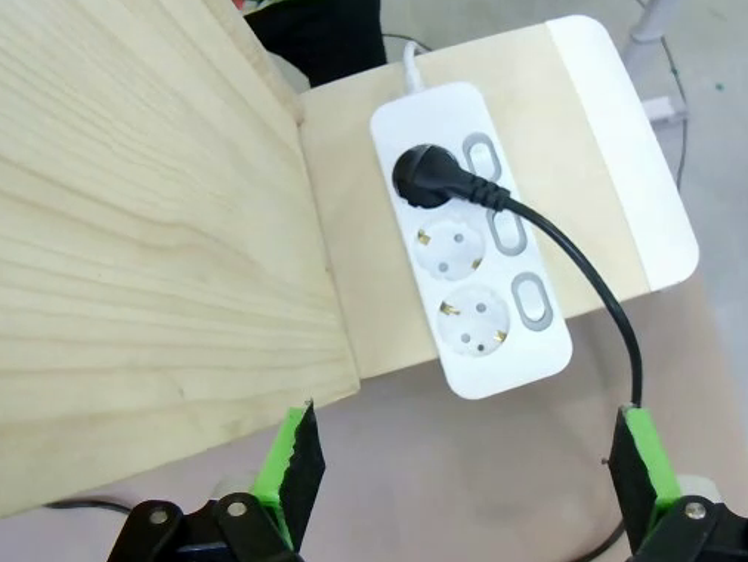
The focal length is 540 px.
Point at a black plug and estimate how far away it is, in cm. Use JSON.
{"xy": [429, 176], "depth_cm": 28.3}
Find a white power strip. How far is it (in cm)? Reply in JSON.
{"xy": [491, 306], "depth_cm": 29.4}
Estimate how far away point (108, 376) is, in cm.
9.3
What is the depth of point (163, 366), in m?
0.116
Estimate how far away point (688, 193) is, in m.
1.296
